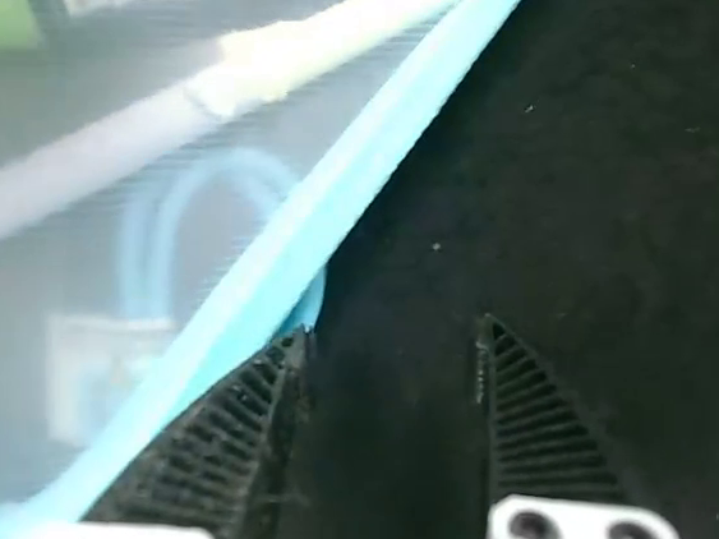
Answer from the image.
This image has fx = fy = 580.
From the camera's point of view, is the spot at (588, 266) more than 300 mm away? True or false? -> False
Let me know the depth of the spot at (654, 170). Reply in plain English. -> The depth of the spot at (654, 170) is 167 mm.
Depth estimate for the spot at (600, 183), please. Reply in plain English. -> As far as I can tell, the spot at (600, 183) is 164 mm from the camera.
What's the camera's distance to the spot at (475, 523)? Reply in plain English. -> Looking through the camera, the spot at (475, 523) is about 153 mm away.
